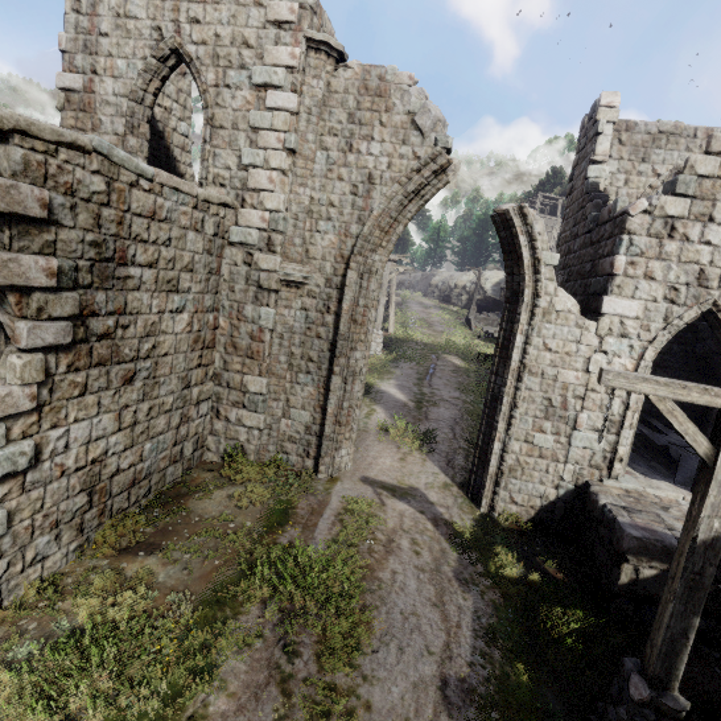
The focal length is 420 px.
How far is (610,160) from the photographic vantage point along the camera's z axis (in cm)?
1305

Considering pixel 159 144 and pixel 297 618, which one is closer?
pixel 297 618

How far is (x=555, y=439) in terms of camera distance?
9.24 meters

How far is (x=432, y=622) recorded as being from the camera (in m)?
6.57

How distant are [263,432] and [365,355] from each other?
311cm

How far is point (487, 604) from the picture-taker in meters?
7.10

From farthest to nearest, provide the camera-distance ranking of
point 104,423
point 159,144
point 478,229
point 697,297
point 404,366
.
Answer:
1. point 478,229
2. point 404,366
3. point 159,144
4. point 697,297
5. point 104,423

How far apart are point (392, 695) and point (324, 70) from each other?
11276 mm

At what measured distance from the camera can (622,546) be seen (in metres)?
7.02

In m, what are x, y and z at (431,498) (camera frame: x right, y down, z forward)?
(1.67, 3.23, 9.87)

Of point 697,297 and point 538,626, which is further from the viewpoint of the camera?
point 697,297

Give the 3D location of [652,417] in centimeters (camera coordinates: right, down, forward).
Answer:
(970, 190, 1361)

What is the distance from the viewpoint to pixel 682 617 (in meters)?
4.54

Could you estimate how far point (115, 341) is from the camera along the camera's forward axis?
7.20 meters

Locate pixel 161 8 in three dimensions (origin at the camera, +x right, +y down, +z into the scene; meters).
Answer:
(-4.37, -7.77, 9.45)

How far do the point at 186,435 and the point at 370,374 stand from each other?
10.0 meters

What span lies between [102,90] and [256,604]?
11.5 meters

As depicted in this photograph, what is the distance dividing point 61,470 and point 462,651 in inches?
260

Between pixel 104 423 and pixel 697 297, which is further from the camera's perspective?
pixel 697 297

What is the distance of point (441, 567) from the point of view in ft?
25.4

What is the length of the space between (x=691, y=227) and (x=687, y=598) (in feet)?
23.1

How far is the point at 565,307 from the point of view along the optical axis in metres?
8.81

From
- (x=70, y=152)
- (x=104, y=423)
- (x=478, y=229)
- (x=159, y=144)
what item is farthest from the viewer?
(x=478, y=229)
